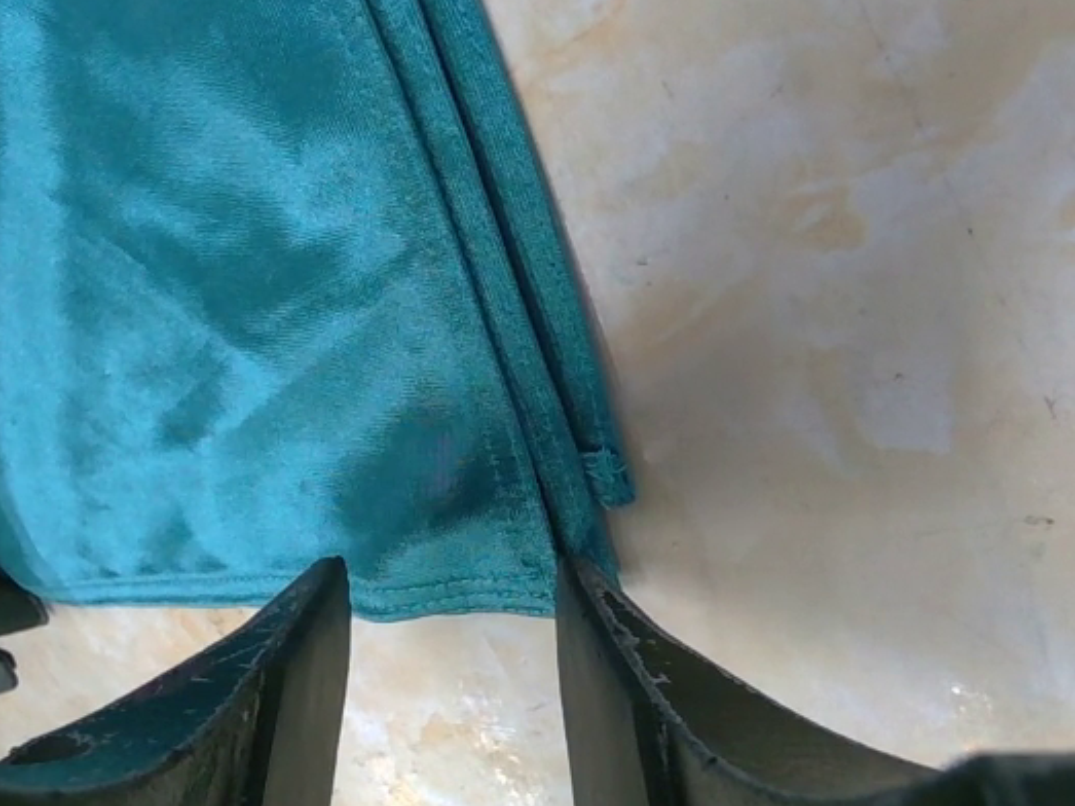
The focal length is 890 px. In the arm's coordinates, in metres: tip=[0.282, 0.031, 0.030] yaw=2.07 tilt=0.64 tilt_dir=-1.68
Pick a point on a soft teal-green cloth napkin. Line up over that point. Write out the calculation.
Soft teal-green cloth napkin: at (126, 196)
Going straight down, the gripper lands at: (503, 523)
Gap right in the picture ≈ -0.085 m
Gap up in the picture ≈ 0.049 m
Picture right, in the arm's axes = (cos(yaw), sin(yaw)) = (cos(2.07), sin(2.07)) = (-0.479, 0.878)
Picture up, in the arm's axes = (-sin(yaw), cos(yaw)) = (-0.878, -0.479)
Move = gap right × picture right + gap up × picture up = -0.085 × (-0.479, 0.878) + 0.049 × (-0.878, -0.479) = (-0.002, -0.098) m
New position = tip + move = (0.282, 0.031) + (-0.002, -0.098) = (0.280, -0.067) m
Distance to move = √((-0.002)² + (-0.098)²) = 0.098 m
Lined up to begin with (within 0.02 m)? 0.098 ≥ 0.02, so no
